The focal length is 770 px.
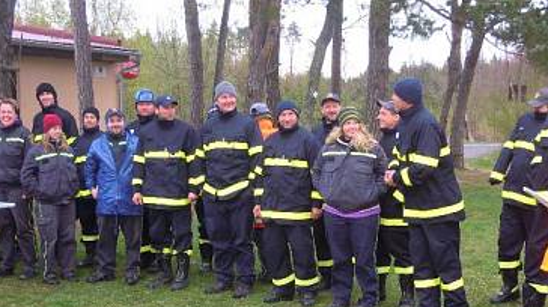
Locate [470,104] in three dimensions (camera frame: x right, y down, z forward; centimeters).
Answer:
(1088, -271, 4216)

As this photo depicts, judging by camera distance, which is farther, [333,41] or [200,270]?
[333,41]

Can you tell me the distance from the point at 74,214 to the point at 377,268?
3475mm

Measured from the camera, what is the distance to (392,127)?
7084mm

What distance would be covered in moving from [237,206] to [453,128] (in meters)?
16.3

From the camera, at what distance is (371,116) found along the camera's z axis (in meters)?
17.6

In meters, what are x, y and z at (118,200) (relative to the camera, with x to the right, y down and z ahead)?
(-1.69, 0.52, 8.39)

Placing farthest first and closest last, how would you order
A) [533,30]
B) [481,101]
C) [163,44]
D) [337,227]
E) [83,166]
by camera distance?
[481,101] > [163,44] > [533,30] > [83,166] > [337,227]

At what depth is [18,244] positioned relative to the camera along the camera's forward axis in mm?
8766

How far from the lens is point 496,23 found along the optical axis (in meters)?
13.8

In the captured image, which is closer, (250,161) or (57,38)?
(250,161)

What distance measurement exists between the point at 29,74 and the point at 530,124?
1738 cm

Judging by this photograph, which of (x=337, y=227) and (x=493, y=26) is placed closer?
(x=337, y=227)

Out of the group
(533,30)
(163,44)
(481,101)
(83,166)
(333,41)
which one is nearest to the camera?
(83,166)

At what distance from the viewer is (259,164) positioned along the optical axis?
757 centimetres

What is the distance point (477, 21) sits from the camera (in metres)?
13.7

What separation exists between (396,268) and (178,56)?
1038 inches

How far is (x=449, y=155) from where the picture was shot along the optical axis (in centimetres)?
626

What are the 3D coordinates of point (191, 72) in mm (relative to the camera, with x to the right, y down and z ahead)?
(-2083, -2049, 19630)

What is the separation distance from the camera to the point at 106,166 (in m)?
8.48

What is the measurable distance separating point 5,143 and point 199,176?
2293 mm

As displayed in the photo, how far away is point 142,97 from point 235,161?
1459 mm

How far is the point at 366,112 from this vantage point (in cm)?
1835
